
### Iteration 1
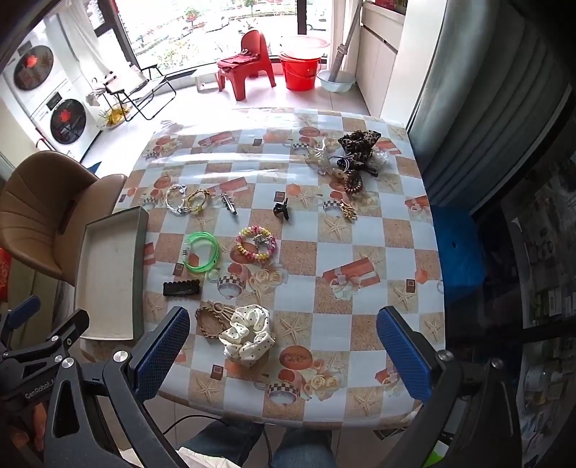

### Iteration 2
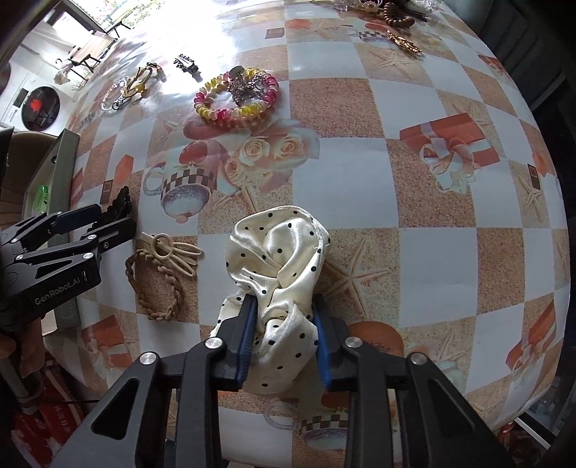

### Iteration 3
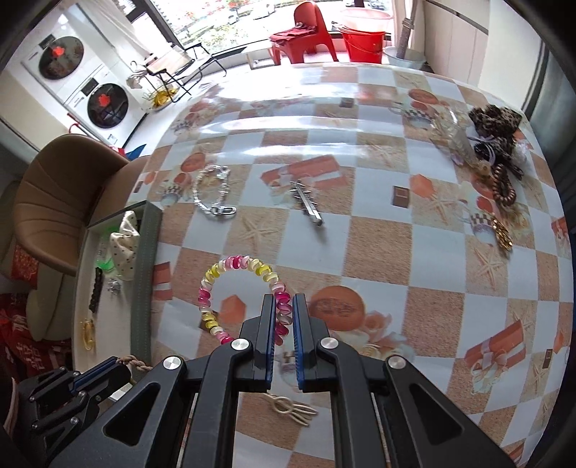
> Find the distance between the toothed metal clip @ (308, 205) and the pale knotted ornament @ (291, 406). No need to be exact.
The 3D distance between the toothed metal clip @ (308, 205) and the pale knotted ornament @ (291, 406) comes to 204 mm.
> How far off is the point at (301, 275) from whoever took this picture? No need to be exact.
The depth of the point at (301, 275) is 215 mm.
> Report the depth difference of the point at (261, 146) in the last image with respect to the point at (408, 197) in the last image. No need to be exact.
The point at (261, 146) in the last image sits deeper in the scene than the point at (408, 197) in the last image, by 80 mm.
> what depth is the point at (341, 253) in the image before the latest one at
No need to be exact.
The point at (341, 253) in the image before the latest one lies at roughly 129 mm from the camera.
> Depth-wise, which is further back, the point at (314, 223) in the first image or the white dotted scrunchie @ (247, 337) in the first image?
Of the pair the point at (314, 223) in the first image and the white dotted scrunchie @ (247, 337) in the first image, the one farther out is the point at (314, 223) in the first image.
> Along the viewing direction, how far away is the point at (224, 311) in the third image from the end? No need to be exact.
Relative to the camera, the point at (224, 311) in the third image from the end sits at a depth of 362 mm.
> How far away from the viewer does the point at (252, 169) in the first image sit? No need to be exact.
The distance from the camera to the point at (252, 169) in the first image is 480 mm.
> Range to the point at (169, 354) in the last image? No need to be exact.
Along the camera's viewing axis, the point at (169, 354) in the last image is 223 mm out.
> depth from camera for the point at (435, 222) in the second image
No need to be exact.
Measured from the camera, the point at (435, 222) in the second image is 120 mm away.
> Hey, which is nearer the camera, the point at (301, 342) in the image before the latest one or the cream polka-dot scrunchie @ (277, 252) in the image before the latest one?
The nearer to the camera, of the point at (301, 342) in the image before the latest one and the cream polka-dot scrunchie @ (277, 252) in the image before the latest one, is the point at (301, 342) in the image before the latest one.
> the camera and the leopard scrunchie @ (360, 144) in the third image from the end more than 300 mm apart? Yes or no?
yes
